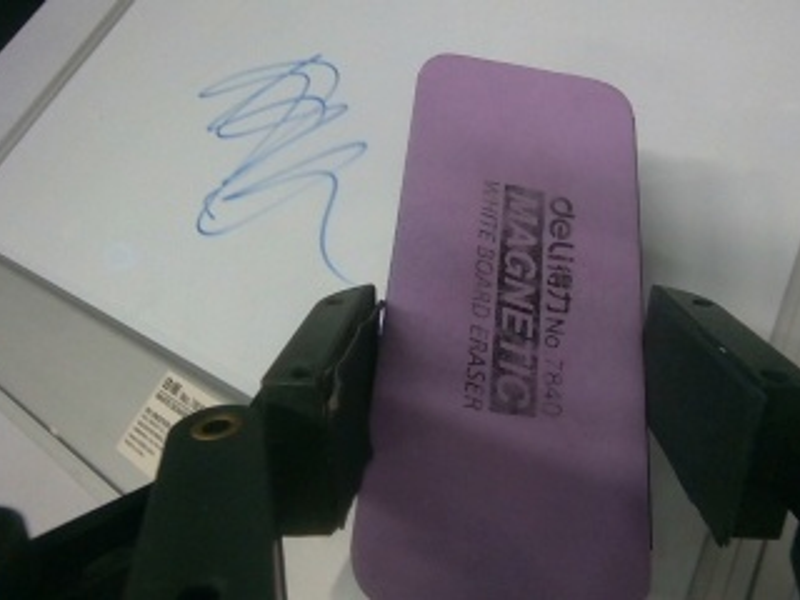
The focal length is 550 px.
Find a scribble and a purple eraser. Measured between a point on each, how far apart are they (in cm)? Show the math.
Scribble: pixel (283, 108), depth: about 24.8 cm
Purple eraser: pixel (503, 516), depth: about 8.3 cm
Offset in the image plane: about 14.8 cm
Depth offset = 24.8 - 8.3 = 16.5 cm
Distance = sqrt(offset in the image plane^2 + depth offset^2) = sqrt(14.8^2 + 16.5^2) = 22.2 cm
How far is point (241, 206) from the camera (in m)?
0.230
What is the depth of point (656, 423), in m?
0.090
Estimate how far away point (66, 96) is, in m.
0.343
